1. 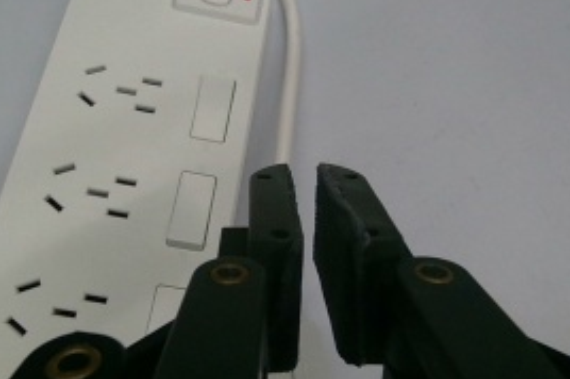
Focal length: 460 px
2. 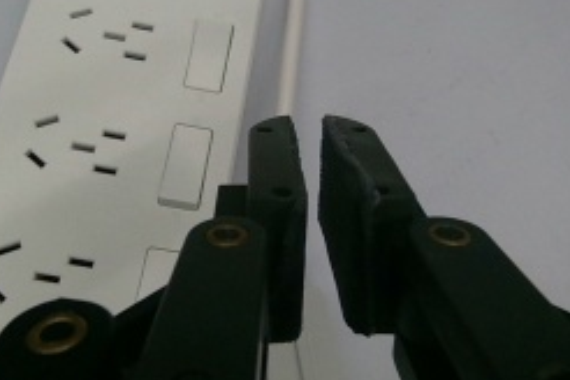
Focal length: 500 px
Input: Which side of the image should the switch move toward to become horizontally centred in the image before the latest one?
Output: Right
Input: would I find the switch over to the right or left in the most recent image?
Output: Left
